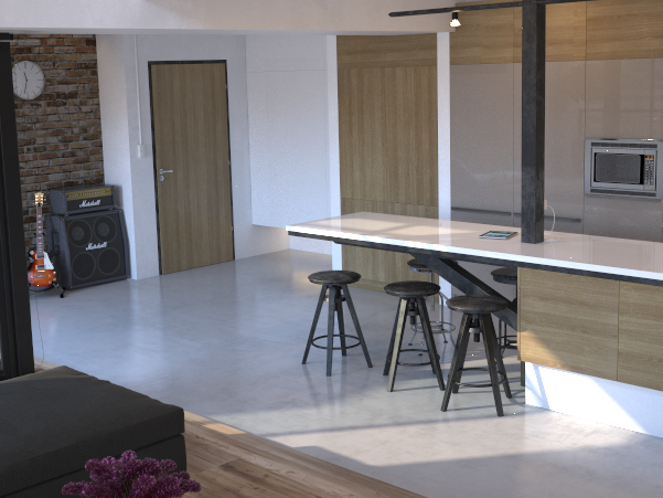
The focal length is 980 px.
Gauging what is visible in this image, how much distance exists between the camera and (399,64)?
8.23 metres

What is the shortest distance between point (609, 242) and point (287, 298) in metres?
3.45

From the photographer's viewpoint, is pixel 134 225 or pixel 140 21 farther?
pixel 134 225

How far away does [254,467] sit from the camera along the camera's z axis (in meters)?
3.57

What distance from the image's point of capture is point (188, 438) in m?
4.83

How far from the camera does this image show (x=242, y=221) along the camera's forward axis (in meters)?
10.5

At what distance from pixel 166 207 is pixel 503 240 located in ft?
15.0

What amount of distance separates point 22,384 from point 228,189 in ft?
19.6

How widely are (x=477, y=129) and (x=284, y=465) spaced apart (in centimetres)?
407

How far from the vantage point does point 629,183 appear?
6982mm

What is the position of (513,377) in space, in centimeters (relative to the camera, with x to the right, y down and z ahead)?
(116, 82, 634)

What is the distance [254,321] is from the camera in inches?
310

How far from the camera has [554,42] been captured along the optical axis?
7211 mm

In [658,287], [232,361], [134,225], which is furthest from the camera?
[134,225]

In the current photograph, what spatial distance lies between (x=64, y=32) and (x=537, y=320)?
3.25 meters

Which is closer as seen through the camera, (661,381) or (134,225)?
(661,381)

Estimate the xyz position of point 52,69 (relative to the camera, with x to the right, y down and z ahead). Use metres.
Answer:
(-2.66, -1.71, 9.20)

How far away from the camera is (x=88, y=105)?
9525mm

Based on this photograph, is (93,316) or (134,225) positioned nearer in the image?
(93,316)

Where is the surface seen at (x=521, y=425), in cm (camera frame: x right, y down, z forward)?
(105, 98, 549)

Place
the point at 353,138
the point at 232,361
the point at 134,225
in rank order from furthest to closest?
1. the point at 134,225
2. the point at 353,138
3. the point at 232,361

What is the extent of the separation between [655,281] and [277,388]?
2415 millimetres

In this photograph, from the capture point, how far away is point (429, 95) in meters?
8.06
